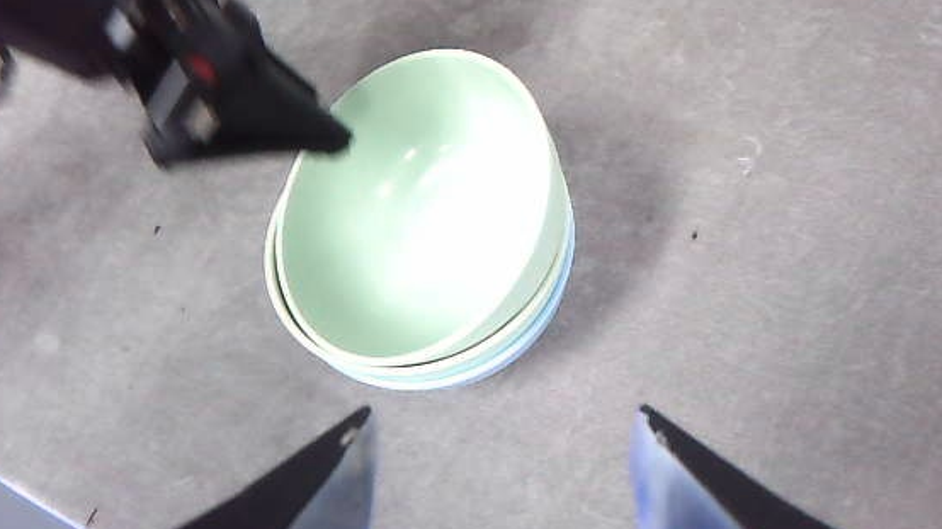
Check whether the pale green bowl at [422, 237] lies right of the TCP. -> No.
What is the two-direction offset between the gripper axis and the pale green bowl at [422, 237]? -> 1.6 inches left, 1.9 inches down.
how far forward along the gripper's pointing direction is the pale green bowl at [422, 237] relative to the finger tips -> 9.9 inches forward.
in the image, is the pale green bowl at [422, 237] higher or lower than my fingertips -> Higher.
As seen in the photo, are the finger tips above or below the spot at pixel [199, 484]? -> Above.
